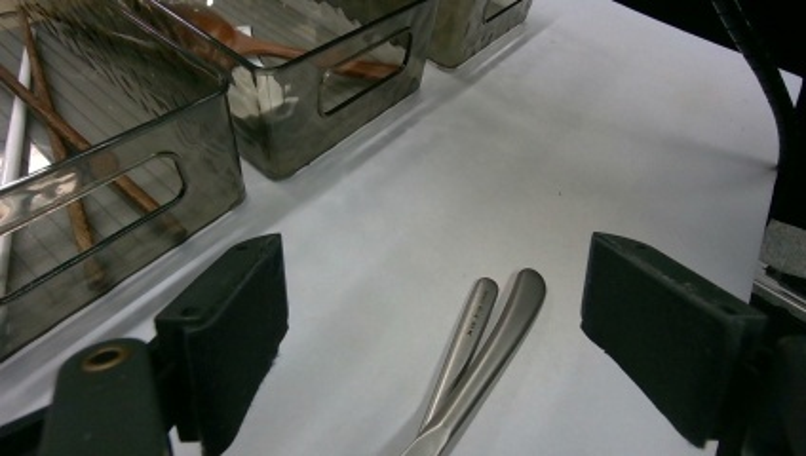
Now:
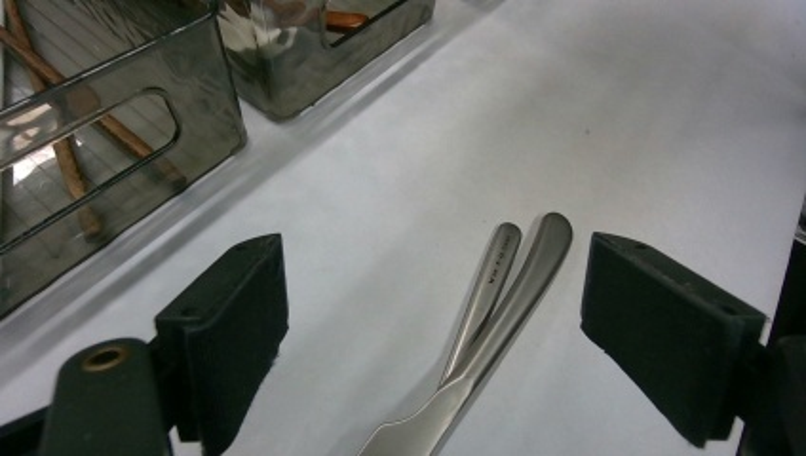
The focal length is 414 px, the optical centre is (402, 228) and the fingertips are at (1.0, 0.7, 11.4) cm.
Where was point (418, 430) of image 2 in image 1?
out of view
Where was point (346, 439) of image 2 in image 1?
out of view
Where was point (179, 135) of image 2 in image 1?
[184, 192]
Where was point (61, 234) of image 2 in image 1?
[66, 282]
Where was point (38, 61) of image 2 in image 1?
[59, 121]
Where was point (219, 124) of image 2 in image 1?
[221, 182]
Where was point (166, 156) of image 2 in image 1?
[170, 211]
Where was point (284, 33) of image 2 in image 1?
[285, 103]
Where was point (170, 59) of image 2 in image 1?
[184, 127]
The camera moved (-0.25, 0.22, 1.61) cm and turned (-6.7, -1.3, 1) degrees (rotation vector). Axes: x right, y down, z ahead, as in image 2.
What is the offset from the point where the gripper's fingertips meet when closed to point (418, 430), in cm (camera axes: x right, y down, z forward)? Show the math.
Same point in image 1: out of view, so can't triangulate
Estimated depth ≈ 16.2 cm
Right of the camera = (x − centre x) × depth / focal length = (418 − 402) × 16.2 / 414 = 0.6 cm
Down from the camera = (y − centre y) × depth / focal length = (430 − 228) × 16.2 / 414 = 7.9 cm
Offset = (right, down, depth) − fingertips = (0.6, 7.9, 16.2) − (1.0, 0.7, 11.4) = (-0.4, 7.2, 4.8) cm
Between the fingers? no
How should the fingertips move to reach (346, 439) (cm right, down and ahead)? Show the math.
Same point in image 1: out of view, so can't triangulate
Estimated depth ≈ 15.7 cm
Right of the camera = (x − centre x) × depth / focal length = (346 − 402) × 15.7 / 414 = -2.1 cm
Down from the camera = (y − centre y) × depth / focal length = (439 − 228) × 15.7 / 414 = 8.0 cm
Offset = (right, down, depth) − fingertips = (-2.1, 8.0, 15.7) − (1.0, 0.7, 11.4) = (-3.1, 7.3, 4.3) cm
Between the fingers? no
